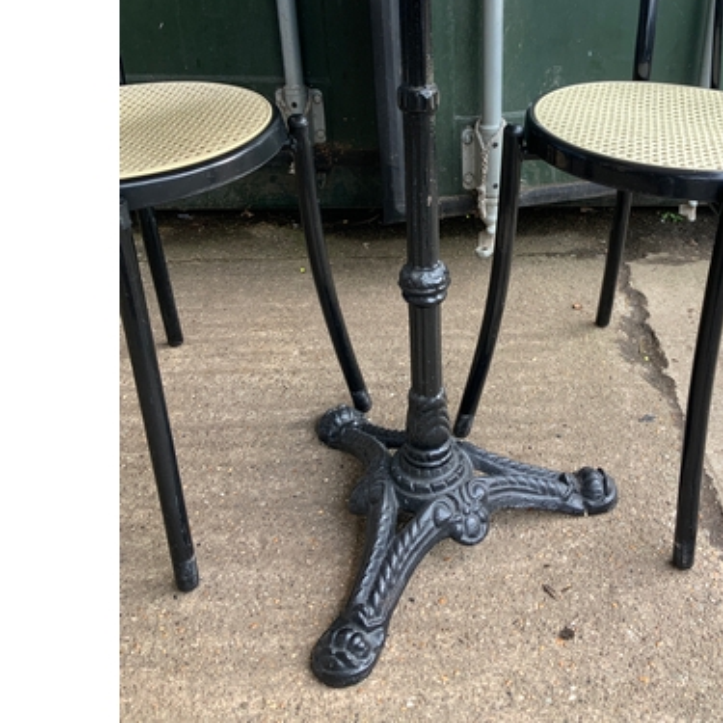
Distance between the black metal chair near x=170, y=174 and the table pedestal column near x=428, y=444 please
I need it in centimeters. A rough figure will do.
roughly 40 cm
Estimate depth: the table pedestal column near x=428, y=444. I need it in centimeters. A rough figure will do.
Close to 133 cm.
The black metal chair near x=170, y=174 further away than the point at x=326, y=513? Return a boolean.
false
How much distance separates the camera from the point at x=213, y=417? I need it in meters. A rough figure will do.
I'd estimate 1.51 m.
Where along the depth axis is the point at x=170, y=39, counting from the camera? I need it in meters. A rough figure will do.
It's about 1.82 m away.
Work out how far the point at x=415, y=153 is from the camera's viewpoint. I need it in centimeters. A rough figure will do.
120 cm or so.
